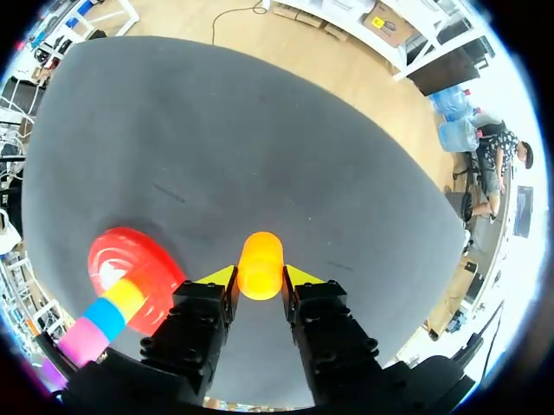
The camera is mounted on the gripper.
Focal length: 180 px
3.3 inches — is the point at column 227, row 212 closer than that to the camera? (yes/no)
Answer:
no
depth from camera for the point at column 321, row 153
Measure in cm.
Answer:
19.5 centimetres
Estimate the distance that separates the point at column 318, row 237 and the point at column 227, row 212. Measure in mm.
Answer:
109 millimetres
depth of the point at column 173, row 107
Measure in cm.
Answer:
17.3 centimetres
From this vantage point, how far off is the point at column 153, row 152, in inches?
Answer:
7.0 inches
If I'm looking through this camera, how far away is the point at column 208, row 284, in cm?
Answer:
9.3 centimetres
